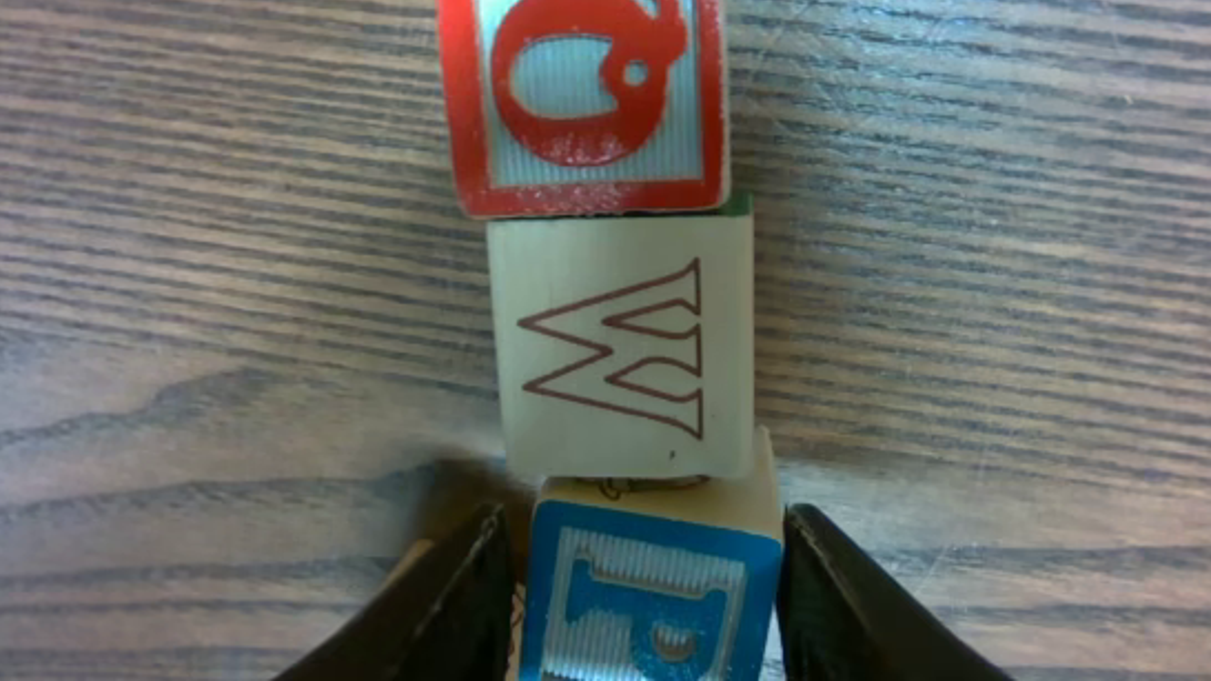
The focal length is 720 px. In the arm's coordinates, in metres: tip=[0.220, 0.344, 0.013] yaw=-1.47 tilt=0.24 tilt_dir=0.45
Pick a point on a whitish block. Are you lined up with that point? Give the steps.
Whitish block: pixel (619, 289)
Spot straight below the gripper: (639, 542)
Error right in the image ≈ -0.001 m
Error up in the image ≈ 0.036 m
Image right, in the arm's axes = (cos(yaw), sin(yaw)) = (cos(-1.47), sin(-1.47)) = (0.101, -0.995)
Image up, in the arm's axes = (-sin(yaw), cos(yaw)) = (0.995, 0.101)
Move = error right * image right + error up * image up = -0.001 * (0.101, -0.995) + 0.036 * (0.995, 0.101) = (0.036, 0.005) m
Goal = tip + move = (0.220, 0.344) + (0.036, 0.005) = (0.256, 0.349) m
Distance to move = sqrt(0.036^2 + 0.005^2) = 0.036 m
Lined up (within 0.02 m)? 0.036 >= 0.02, so no
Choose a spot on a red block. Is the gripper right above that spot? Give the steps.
Red block: pixel (575, 1)
Spot straight below the gripper: (639, 542)
Error right in the image ≈ -0.005 m
Error up in the image ≈ 0.066 m
Image right, in the arm's axes = (cos(yaw), sin(yaw)) = (cos(-1.47), sin(-1.47)) = (0.101, -0.995)
Image up, in the arm's axes = (-sin(yaw), cos(yaw)) = (0.995, 0.101)
Move = error right * image right + error up * image up = -0.005 * (0.101, -0.995) + 0.066 * (0.995, 0.101) = (0.065, 0.012) m
Goal = tip + move = (0.220, 0.344) + (0.065, 0.012) = (0.285, 0.356) m
Distance to move = sqrt(0.065^2 + 0.012^2) = 0.066 m
Lined up (within 0.02 m)? 0.066 >= 0.02, so no
